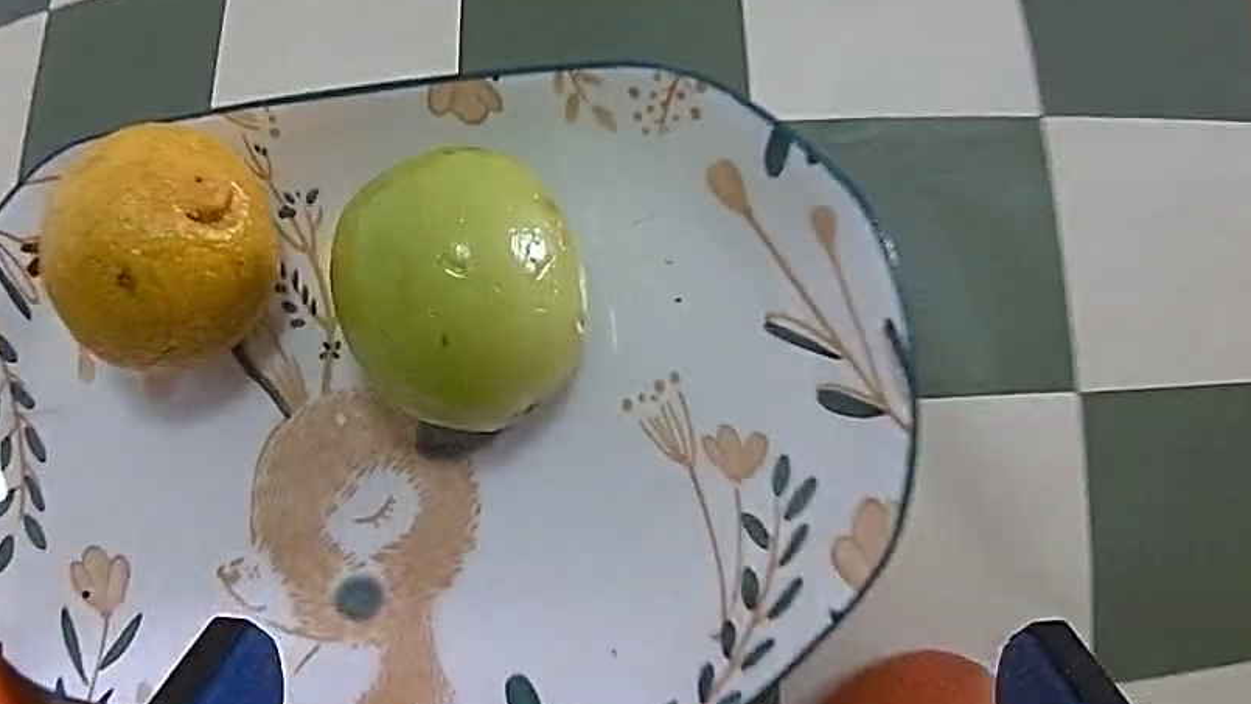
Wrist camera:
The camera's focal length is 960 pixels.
1. quick one: x, y, z of the large yellow citrus from the camera in m? axes x forward, y right, z down.
[0.187, -0.100, -0.025]
2. Estimate the camera-relative 3D coordinates of the big green apple. Units: m. Axes: x forward, y right, z down.
[0.184, -0.034, -0.015]
